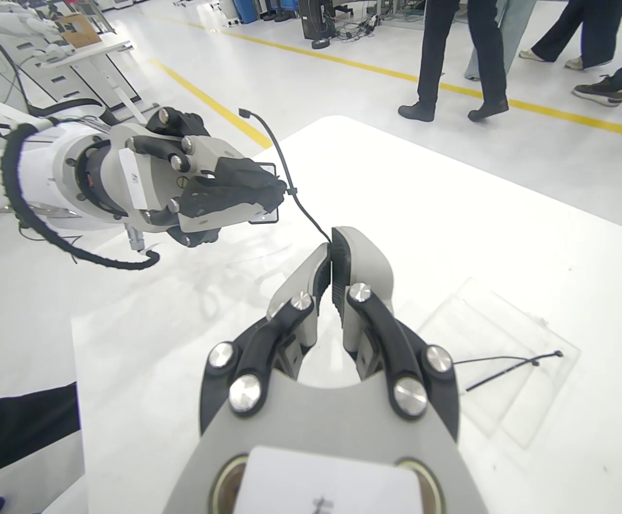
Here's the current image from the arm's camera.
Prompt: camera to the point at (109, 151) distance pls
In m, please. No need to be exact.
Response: 0.16m

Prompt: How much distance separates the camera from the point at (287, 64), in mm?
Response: 2757mm

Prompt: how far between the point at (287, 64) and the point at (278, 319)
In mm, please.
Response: 3552mm

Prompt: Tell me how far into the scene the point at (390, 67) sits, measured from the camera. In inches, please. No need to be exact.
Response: 90in

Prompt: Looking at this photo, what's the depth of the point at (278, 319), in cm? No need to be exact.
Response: 8cm

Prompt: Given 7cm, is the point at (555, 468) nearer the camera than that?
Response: no

